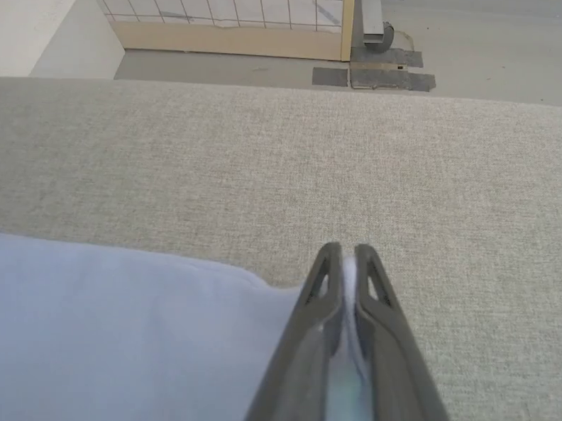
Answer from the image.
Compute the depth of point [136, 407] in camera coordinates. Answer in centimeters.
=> The depth is 12.9 centimeters.
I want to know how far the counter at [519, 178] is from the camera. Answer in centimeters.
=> Maybe 17.2 centimeters.
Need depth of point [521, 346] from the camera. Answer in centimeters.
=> It's 12.8 centimeters away.
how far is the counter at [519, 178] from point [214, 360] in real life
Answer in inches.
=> Roughly 6.8 inches in a straight line.
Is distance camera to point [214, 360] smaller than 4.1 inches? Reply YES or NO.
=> NO
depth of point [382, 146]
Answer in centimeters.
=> Depth: 19.1 centimeters.
